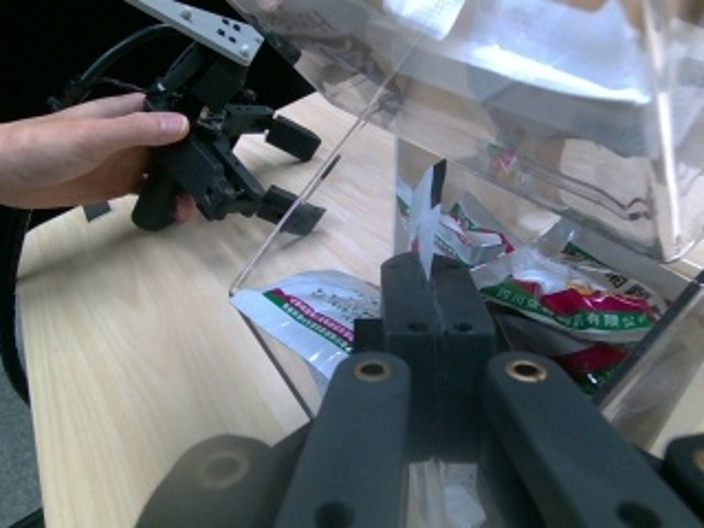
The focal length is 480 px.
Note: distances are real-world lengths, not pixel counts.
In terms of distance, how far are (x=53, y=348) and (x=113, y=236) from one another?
0.364ft

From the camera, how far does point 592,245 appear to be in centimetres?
17.7

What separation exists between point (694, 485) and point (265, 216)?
0.289 m

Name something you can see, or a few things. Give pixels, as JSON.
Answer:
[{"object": "white sachet", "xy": [421, 216]}]

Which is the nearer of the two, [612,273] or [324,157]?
[612,273]

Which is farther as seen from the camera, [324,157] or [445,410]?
[324,157]

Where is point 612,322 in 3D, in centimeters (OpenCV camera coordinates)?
(7.5, 1.7, 13.3)

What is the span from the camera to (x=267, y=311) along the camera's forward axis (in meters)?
0.179

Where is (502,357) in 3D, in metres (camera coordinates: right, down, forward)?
(0.024, 0.015, 0.076)

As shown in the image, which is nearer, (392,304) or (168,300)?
(392,304)

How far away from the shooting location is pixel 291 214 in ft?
1.026

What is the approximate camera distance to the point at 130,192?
375 mm

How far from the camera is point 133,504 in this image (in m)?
0.220

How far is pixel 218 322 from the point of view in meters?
0.291

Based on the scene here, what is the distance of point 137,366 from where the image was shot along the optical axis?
11.08 inches

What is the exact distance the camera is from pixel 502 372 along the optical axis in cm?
7.2

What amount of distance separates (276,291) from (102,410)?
0.147 m

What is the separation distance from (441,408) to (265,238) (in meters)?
0.273
